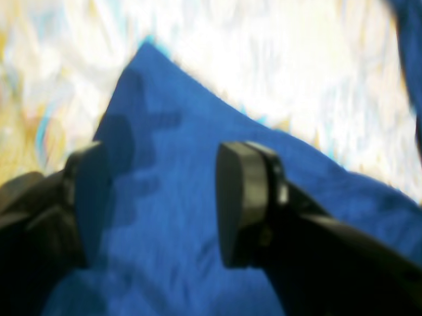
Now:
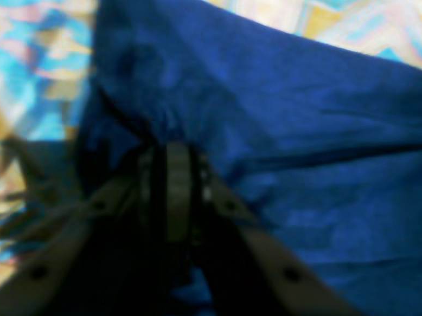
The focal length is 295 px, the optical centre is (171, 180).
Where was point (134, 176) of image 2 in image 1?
moved
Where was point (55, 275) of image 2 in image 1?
on the gripper
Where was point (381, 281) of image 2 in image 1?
out of view
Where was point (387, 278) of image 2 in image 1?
out of view
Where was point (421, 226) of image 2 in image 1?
out of view
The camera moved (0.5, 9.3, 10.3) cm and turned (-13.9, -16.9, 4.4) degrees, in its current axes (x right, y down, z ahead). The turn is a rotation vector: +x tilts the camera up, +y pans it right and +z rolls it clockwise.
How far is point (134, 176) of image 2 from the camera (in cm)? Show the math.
Match in image 1: it moved, so can't triangulate
Depth by eye ≈ 10.0 cm
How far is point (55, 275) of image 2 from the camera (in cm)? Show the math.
Match in image 1: it moves with the camera, so can't triangulate
Depth by eye ≈ 6.3 cm
